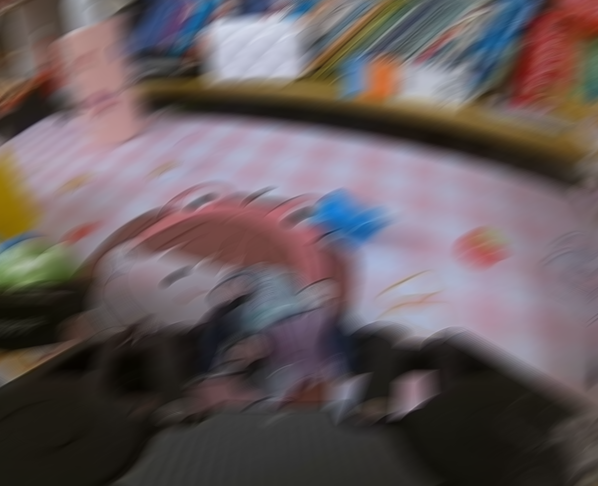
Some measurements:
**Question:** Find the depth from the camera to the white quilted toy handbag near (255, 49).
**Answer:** ~35.4 centimeters

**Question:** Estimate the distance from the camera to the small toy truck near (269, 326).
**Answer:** ~11.7 centimeters

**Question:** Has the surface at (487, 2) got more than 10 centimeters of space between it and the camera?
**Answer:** Yes

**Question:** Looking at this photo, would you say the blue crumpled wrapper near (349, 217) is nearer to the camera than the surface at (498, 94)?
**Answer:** Yes

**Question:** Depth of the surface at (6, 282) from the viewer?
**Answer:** ~13.7 centimeters

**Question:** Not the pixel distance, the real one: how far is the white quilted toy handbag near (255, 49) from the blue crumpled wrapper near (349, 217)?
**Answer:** ~27.0 centimeters

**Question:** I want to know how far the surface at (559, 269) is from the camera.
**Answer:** ~21.1 centimeters

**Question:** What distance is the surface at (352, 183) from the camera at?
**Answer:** ~29.2 centimeters

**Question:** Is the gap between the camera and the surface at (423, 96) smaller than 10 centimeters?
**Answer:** No

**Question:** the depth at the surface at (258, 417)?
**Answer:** ~5.6 centimeters

